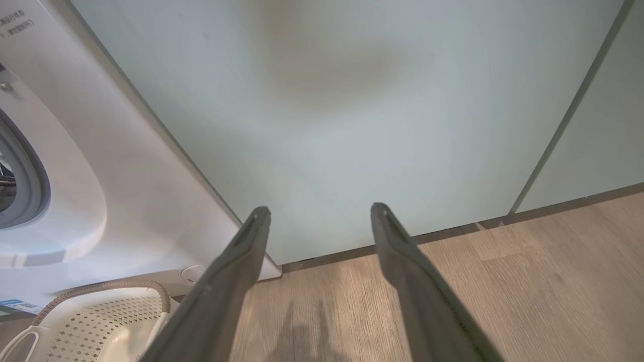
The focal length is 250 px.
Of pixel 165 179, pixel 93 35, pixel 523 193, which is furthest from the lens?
pixel 523 193

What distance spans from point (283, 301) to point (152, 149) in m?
0.375

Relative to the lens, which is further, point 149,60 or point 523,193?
point 523,193

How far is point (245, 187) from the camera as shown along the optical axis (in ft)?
0.945

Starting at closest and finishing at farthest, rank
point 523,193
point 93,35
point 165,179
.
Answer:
point 93,35 → point 165,179 → point 523,193

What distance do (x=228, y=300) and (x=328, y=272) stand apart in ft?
1.520

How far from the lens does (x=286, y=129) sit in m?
0.238

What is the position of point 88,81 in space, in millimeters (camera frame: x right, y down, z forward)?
(-179, -77, 183)

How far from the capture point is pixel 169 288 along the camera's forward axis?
464 mm

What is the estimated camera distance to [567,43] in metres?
0.210

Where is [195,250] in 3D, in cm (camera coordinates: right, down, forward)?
(-19.0, 10.8, 37.5)

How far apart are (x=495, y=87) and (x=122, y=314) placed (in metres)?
0.722

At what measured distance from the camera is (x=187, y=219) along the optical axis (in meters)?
0.318

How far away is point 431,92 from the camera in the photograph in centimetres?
22.9

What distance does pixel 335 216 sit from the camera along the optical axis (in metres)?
0.355

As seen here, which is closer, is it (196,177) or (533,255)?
(196,177)

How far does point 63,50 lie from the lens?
0.164 metres

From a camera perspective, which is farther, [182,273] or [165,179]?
[182,273]

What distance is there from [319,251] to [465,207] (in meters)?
0.247

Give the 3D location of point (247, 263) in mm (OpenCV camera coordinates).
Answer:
(-23, 27, 80)

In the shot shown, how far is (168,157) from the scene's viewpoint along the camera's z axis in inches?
9.64

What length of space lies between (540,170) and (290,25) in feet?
1.274

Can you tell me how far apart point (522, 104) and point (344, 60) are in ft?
0.669
